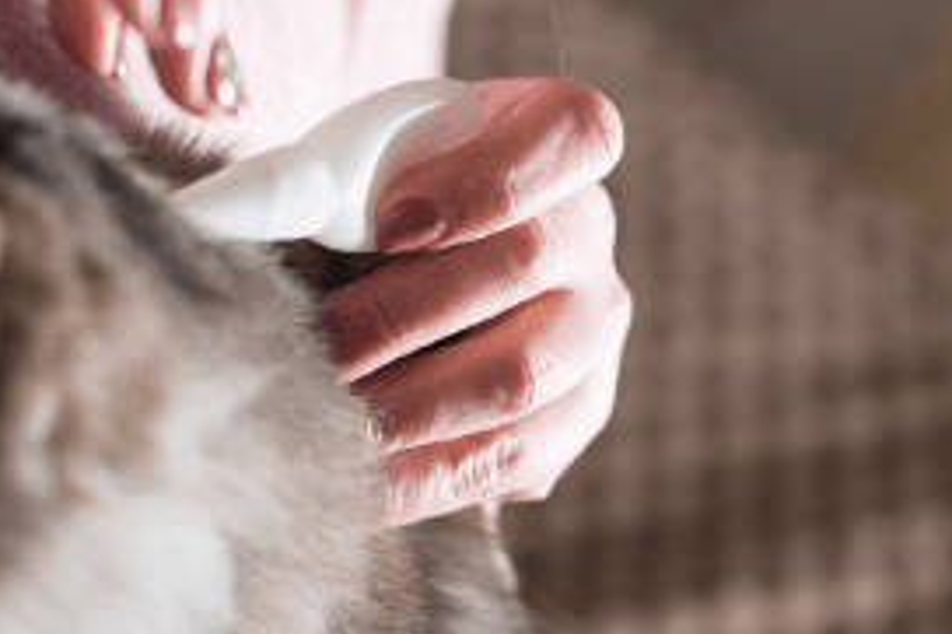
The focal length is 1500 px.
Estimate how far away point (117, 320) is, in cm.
24.8
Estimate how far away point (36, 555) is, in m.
0.254
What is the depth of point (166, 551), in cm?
26.5
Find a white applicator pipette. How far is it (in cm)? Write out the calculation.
Pixel: (334, 169)
Opposite edges: (201, 229), (481, 99)
Size in pixels = sqrt((481 - 201)^2 + (229 - 99)^2) = 309 px
True size ≈ 5.5 cm
Distance from the camera = focal length * true size / size in pixels = 1500 * 5.5 / 309 = 26.7 cm
